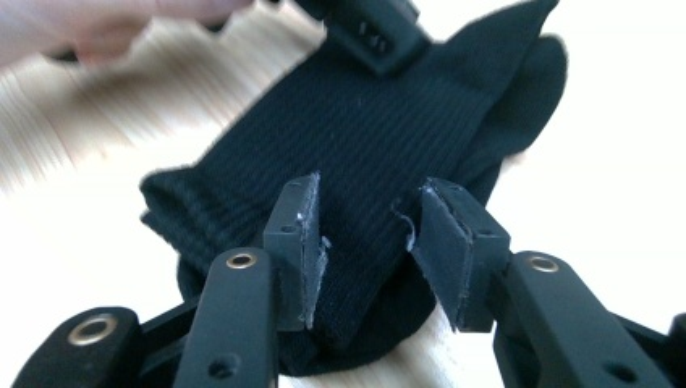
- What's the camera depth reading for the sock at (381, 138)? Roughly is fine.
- 122 mm.
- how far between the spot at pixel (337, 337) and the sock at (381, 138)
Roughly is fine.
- 66 mm.
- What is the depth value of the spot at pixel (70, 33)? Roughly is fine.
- 138 mm.
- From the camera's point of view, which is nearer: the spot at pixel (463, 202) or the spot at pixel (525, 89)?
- The spot at pixel (463, 202).
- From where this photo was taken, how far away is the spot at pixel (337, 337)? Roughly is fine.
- 92 mm.
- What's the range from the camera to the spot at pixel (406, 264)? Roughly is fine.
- 101 mm.
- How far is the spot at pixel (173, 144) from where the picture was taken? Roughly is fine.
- 153 mm.
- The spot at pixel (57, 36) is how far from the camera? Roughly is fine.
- 137 mm.
